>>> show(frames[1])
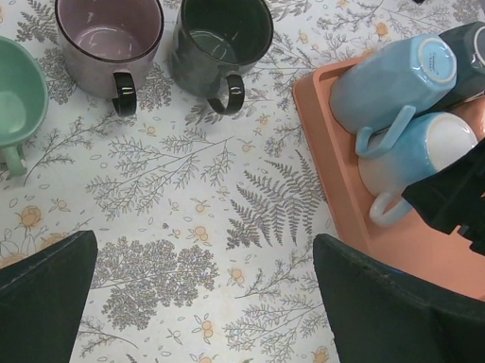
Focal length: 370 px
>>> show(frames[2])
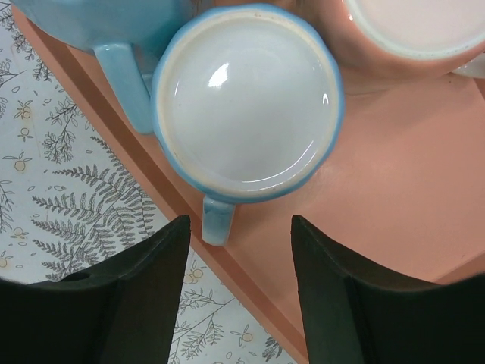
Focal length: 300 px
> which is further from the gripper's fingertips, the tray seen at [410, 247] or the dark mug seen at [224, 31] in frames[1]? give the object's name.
The tray
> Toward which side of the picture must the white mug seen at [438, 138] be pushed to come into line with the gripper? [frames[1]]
Left
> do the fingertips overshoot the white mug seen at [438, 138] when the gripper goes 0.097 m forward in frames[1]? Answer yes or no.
No
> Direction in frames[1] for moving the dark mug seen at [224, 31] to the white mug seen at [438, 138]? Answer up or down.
Down
